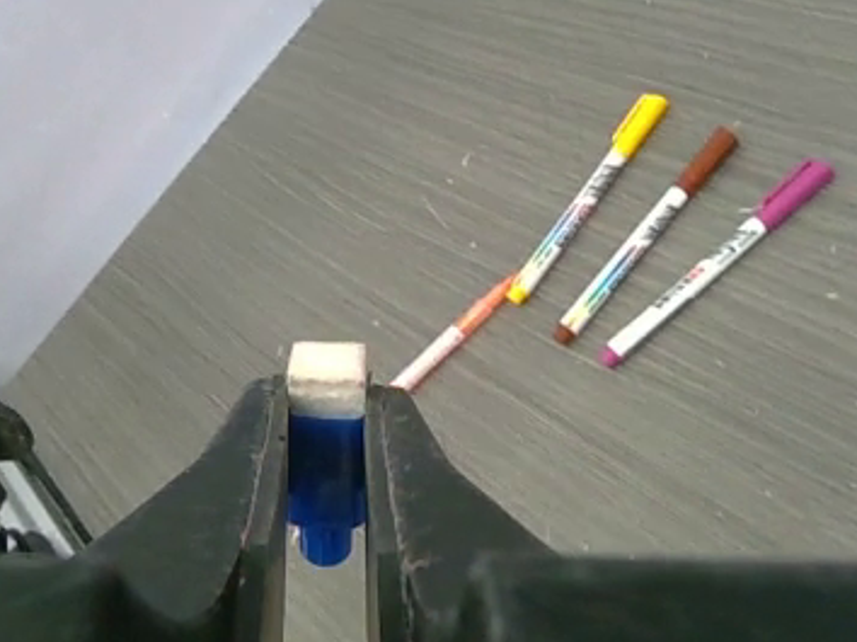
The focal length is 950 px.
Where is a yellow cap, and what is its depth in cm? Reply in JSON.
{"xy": [650, 107], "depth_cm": 52.1}
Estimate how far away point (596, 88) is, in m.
0.56
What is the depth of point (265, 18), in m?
0.82
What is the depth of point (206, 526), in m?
0.09
